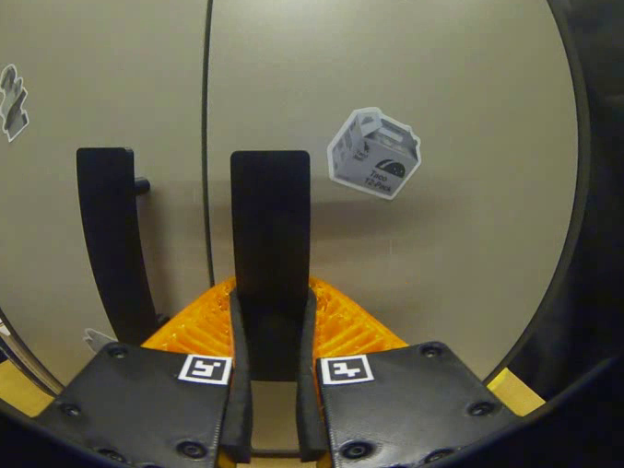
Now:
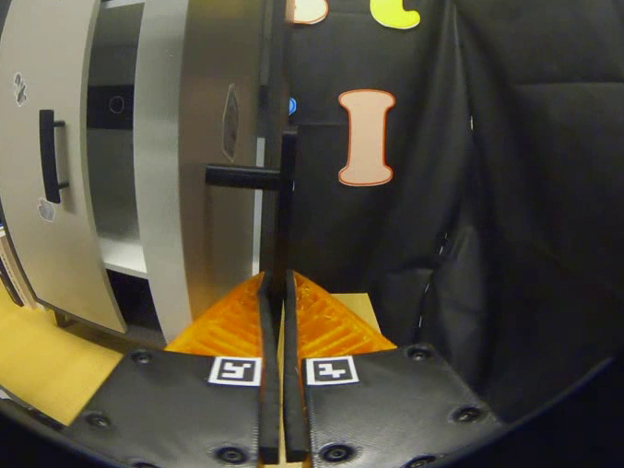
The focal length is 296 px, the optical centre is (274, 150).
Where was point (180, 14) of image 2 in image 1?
moved
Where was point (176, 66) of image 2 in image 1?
moved
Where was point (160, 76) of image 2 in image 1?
moved
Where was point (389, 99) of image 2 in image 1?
hidden
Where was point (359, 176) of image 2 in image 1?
hidden
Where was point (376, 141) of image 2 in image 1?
hidden
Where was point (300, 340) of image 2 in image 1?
on the gripper
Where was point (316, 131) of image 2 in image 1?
hidden
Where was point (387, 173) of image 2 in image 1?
hidden
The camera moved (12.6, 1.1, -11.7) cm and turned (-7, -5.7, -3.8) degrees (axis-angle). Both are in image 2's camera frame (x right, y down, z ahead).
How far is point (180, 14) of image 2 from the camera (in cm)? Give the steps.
Match in image 1: it moved, so can't triangulate
Estimated depth ≈ 9.4 cm
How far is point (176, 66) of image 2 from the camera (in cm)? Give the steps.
Match in image 1: it moved, so can't triangulate
Estimated depth ≈ 9.7 cm
